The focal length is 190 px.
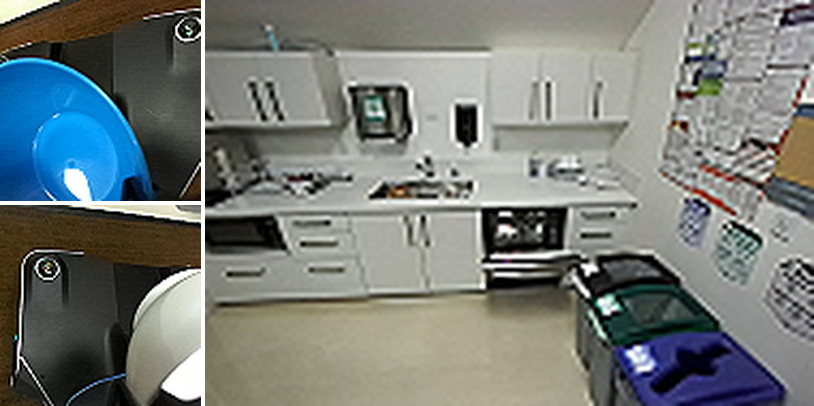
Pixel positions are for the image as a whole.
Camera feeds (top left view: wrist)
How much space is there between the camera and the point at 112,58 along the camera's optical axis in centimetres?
51.7

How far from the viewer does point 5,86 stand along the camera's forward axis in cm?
15.7

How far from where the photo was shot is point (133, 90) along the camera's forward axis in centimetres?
43.8

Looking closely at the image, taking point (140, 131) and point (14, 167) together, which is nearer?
point (14, 167)

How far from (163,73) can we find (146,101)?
71 mm

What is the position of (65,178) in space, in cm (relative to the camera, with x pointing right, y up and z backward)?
(-3.2, -7.3, -18.1)

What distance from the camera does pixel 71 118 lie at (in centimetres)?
18.4

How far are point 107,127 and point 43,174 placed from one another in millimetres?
87

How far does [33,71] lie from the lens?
0.482 ft

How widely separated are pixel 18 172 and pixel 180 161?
0.30m

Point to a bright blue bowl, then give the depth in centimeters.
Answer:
(37, 133), 19.8 centimeters

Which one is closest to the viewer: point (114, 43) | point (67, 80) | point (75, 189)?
point (67, 80)

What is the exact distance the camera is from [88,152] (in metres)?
0.17

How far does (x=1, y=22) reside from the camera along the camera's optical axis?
2.923ft

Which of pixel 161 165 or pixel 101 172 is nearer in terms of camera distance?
pixel 101 172

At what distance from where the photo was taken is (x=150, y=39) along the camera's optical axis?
0.44m

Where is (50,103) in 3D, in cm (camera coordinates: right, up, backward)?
(-4.6, -0.3, -18.1)

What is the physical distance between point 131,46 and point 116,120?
0.37m
